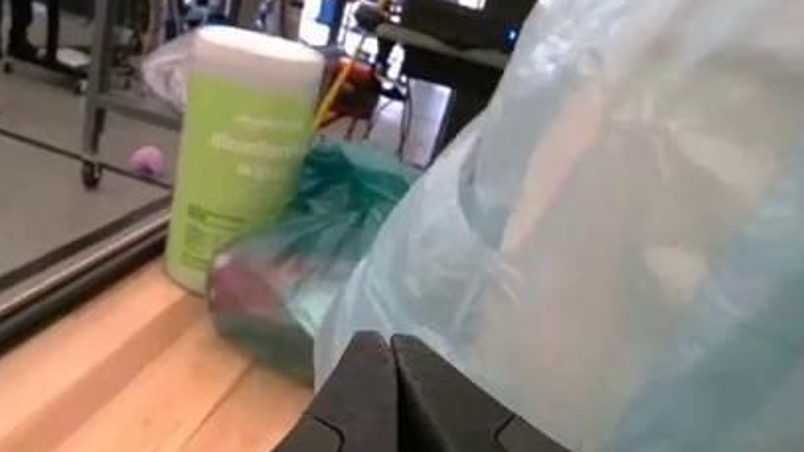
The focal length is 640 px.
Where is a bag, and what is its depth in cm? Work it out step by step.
Location: (283, 269)
Opposite edges: (247, 348), (354, 145)
Apparent size = √((354 - 247)² + (348 - 145)²) = 229 px
Real size ≈ 17.9 cm
Distance from the camera = focal length × real size / apparent size = 640 × 17.9 / 229 = 50.0 cm
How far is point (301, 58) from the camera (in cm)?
51.5
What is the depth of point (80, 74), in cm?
400.9
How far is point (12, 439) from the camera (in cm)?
36.3
